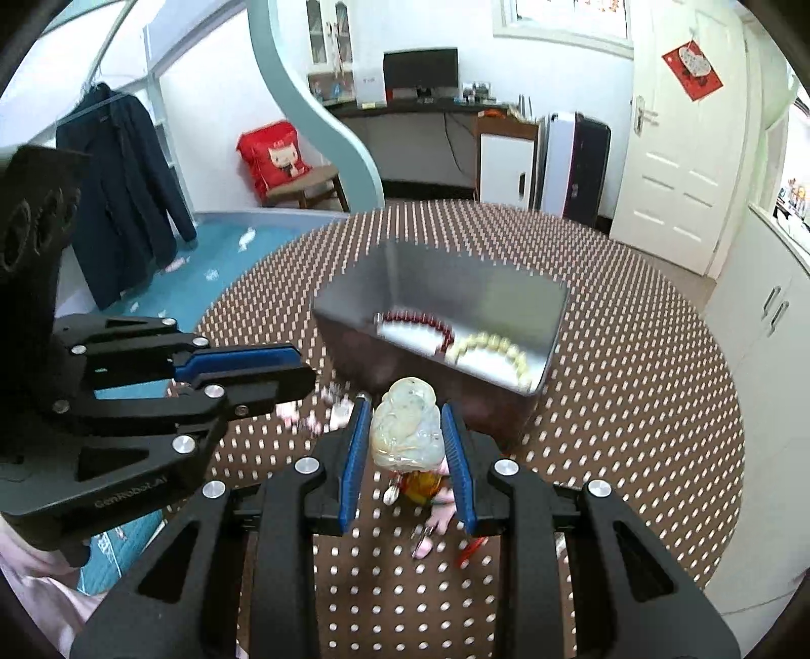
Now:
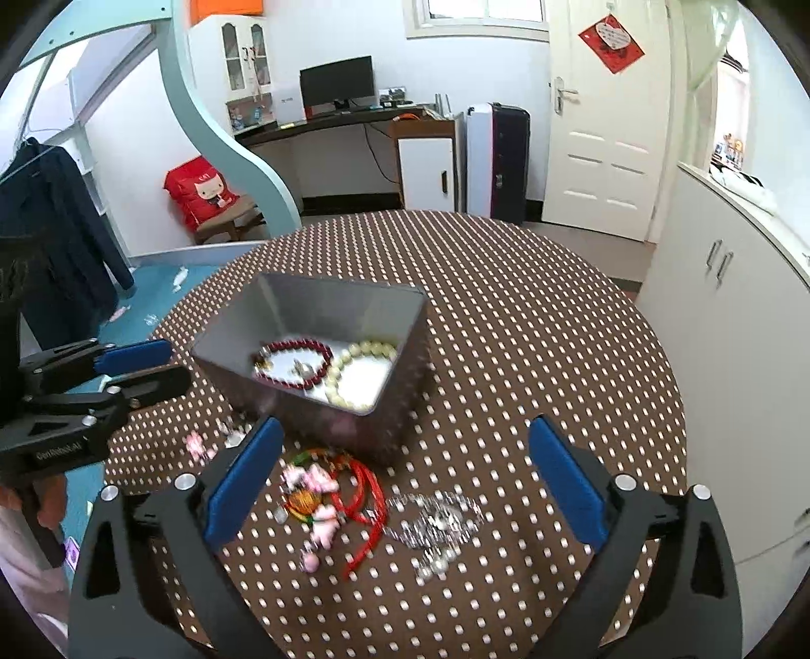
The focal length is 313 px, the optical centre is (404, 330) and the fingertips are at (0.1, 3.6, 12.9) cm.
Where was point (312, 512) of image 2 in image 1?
[433, 494]
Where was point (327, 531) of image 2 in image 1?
[445, 514]
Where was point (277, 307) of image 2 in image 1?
[397, 277]
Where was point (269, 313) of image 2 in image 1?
[387, 281]
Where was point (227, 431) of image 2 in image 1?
[332, 399]
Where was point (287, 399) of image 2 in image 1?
[420, 370]
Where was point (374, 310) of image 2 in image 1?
[501, 298]
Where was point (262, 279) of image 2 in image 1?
[389, 243]
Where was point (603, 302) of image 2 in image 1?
[685, 328]
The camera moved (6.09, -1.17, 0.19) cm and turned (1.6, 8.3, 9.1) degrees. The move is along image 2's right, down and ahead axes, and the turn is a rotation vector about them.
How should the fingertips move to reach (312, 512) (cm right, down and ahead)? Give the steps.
Match in image 1: (433, 494)
Lens distortion: too large to triangulate
Estimated depth ≈ 15.5 cm
Right of the camera ≈ -5.4 cm
Down from the camera ≈ 10.6 cm
From the fingertips = (right, down, depth) - fingertips = (-5.4, 10.6, 15.5) - (0.1, 3.6, 12.9) = (-5.5, 7.0, 2.6) cm
Between the fingers? no
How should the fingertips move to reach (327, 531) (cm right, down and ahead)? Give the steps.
Match in image 1: (445, 514)
Lens distortion: too large to triangulate
Estimated depth ≈ 14.6 cm
Right of the camera ≈ -4.4 cm
Down from the camera ≈ 11.3 cm
From the fingertips = (right, down, depth) - fingertips = (-4.4, 11.3, 14.6) - (0.1, 3.6, 12.9) = (-4.5, 7.7, 1.7) cm
Between the fingers? no
